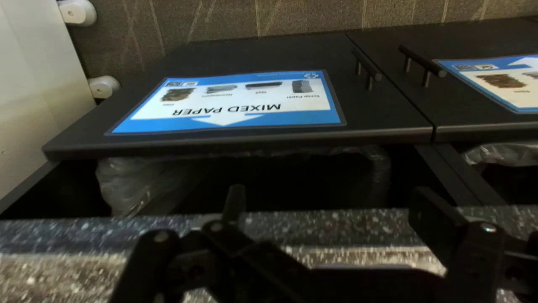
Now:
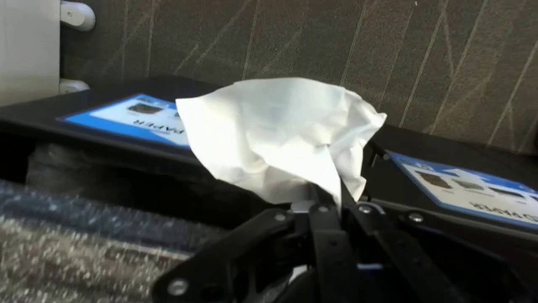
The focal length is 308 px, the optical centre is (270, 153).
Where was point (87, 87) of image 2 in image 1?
[115, 81]
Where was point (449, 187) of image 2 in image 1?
[523, 84]
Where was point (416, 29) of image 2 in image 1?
out of view
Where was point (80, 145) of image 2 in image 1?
[134, 153]
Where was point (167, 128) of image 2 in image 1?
[206, 110]
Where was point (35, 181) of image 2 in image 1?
[110, 192]
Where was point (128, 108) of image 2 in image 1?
[162, 99]
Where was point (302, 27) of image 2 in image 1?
out of view
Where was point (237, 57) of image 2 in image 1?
[245, 1]
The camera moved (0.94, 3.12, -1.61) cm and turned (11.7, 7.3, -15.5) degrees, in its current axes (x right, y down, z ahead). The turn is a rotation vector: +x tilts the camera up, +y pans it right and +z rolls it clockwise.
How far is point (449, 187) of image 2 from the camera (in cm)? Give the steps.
Match in image 1: (523, 84)
Lens distortion: small
With the camera's turn undone = (523, 84) rotated by (-11.7, -7.3, 15.5) degrees = (463, 209)
Disparity in y = 209 - 187 = 22 px
Pixels from centre = 209 - 153 = 56 px
Depth = (focal length × move down - pixels from centre × move ahead) / disparity = (308 × 3.12 - 56 × (-1.61)) / 22 = (960.96 - (-90.16)) / 22 = 1051.12 / 22 = 47.8 cm
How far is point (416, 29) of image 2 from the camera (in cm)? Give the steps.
Match in image 1: out of view, so can't triangulate
Depth by eye ≈ 93.8 cm
